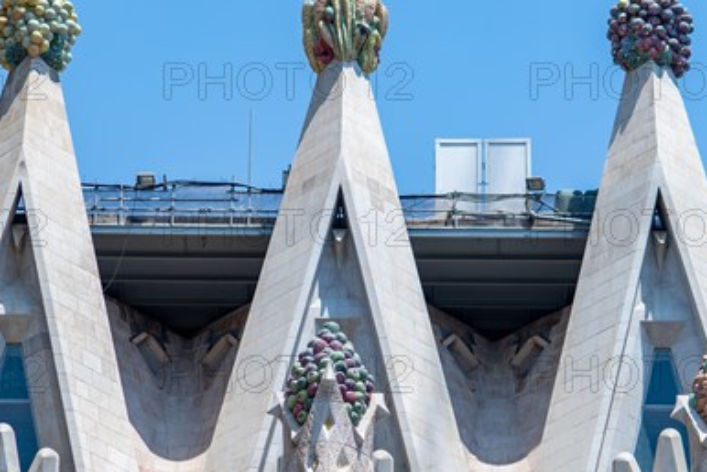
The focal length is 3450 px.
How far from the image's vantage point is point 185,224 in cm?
4865

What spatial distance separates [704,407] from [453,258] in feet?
27.6

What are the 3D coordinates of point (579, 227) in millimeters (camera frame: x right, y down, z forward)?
(3163, -115, 48203)

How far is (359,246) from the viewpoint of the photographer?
46471mm

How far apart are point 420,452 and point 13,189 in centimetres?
691

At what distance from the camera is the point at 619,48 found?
4864 centimetres

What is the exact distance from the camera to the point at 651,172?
4721 centimetres

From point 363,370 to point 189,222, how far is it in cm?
825

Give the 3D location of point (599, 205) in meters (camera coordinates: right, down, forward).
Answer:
(3.40, -0.42, 47.64)

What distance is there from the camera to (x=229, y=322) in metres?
49.3

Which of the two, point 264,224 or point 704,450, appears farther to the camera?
point 264,224

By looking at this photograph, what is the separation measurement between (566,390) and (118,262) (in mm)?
6964

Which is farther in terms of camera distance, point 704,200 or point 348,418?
point 704,200

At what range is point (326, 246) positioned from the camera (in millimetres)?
46720

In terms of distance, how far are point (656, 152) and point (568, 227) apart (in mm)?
1784

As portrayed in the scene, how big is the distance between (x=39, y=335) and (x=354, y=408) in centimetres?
730

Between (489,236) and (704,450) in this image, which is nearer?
(704,450)

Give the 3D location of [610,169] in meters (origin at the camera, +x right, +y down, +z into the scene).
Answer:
(3.58, -0.93, 47.96)

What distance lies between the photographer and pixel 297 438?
39535mm

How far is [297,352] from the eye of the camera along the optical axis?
150ft

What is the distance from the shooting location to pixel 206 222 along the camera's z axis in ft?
160
